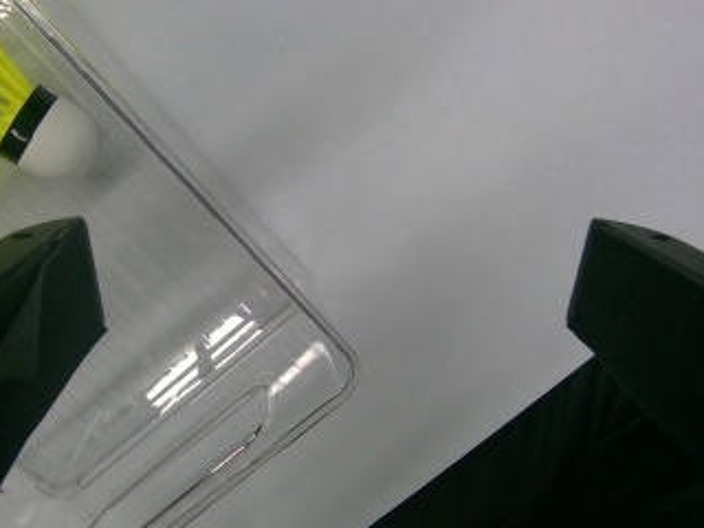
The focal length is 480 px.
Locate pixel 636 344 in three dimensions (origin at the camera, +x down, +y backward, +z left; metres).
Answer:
(0.013, -0.082, -0.047)

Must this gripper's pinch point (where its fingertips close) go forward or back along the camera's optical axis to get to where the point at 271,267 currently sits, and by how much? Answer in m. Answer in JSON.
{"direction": "forward", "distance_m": 0.088}

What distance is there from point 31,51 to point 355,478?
0.225 metres

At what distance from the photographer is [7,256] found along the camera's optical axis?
2.68 inches

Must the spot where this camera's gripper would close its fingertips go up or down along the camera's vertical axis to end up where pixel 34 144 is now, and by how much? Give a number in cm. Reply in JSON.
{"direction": "up", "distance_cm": 3.1}

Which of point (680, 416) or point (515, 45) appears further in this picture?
point (515, 45)

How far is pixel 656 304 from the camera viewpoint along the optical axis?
0.256 feet

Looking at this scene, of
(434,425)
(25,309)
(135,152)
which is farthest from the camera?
(434,425)

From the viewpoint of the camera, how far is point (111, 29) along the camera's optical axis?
15.8 cm

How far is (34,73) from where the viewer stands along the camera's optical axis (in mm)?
155

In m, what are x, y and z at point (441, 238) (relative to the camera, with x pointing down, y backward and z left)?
(-0.011, -0.210, -0.038)

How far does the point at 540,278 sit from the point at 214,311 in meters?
0.147

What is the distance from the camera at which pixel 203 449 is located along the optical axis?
0.212 metres

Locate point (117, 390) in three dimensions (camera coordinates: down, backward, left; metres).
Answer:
(0.054, -0.194, 0.099)

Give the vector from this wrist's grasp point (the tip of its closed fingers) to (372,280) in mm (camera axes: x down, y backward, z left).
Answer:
(12, -100, -12)

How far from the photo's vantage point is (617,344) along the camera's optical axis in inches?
3.41

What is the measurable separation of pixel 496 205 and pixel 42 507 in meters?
0.240

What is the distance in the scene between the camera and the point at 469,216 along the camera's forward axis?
0.689 ft

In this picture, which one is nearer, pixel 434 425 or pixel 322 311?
pixel 322 311

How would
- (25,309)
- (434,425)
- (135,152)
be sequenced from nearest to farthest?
(25,309)
(135,152)
(434,425)

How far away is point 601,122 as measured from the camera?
0.212 m

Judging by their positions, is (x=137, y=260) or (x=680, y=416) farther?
(x=137, y=260)

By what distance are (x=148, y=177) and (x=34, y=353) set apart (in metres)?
0.120

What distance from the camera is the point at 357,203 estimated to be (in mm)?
197

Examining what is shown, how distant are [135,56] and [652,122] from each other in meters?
0.214

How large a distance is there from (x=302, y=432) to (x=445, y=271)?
99mm

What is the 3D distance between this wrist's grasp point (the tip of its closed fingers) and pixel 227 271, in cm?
9.6
